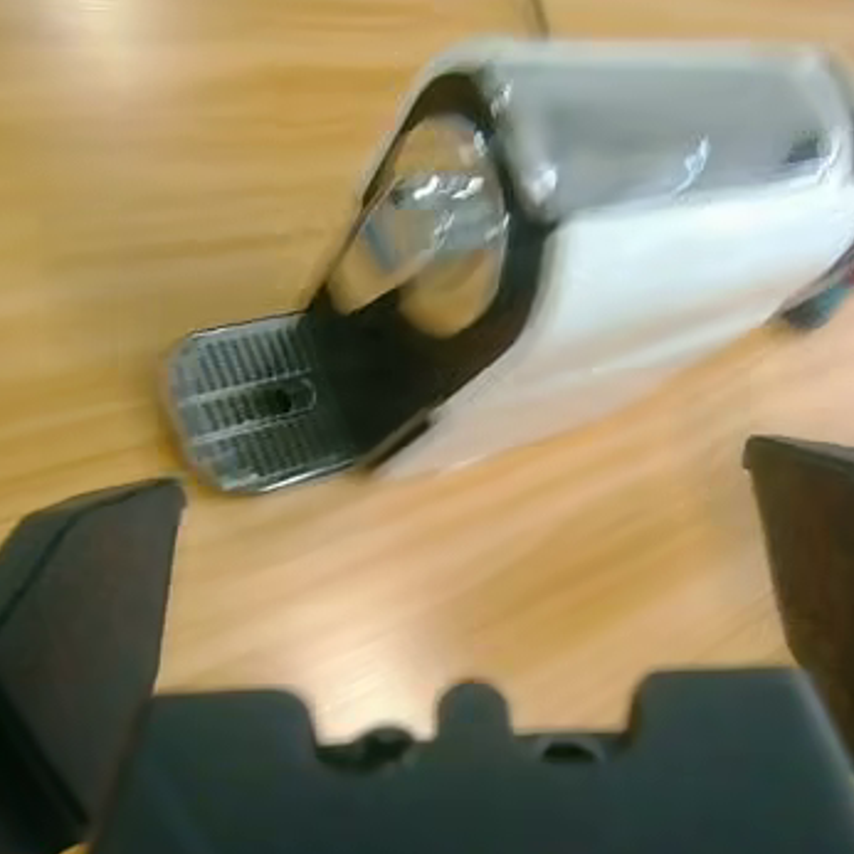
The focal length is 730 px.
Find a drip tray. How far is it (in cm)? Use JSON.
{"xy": [250, 401], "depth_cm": 35.6}
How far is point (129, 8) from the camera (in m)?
0.40
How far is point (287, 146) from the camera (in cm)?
42.8
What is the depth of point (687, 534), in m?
0.52
